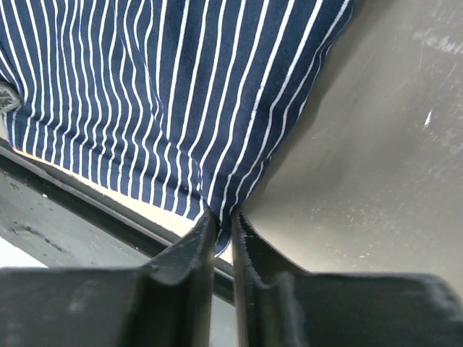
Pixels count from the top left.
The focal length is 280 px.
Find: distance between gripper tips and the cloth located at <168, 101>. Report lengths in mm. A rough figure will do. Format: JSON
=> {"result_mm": 63}
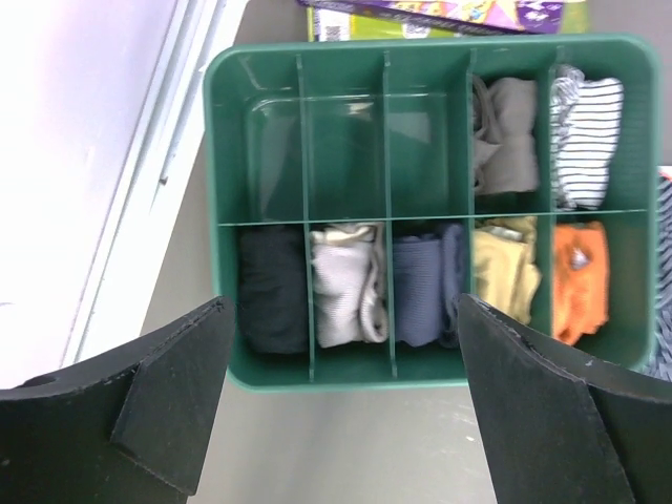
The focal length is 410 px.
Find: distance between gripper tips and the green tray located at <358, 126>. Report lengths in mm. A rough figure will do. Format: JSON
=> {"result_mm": 239}
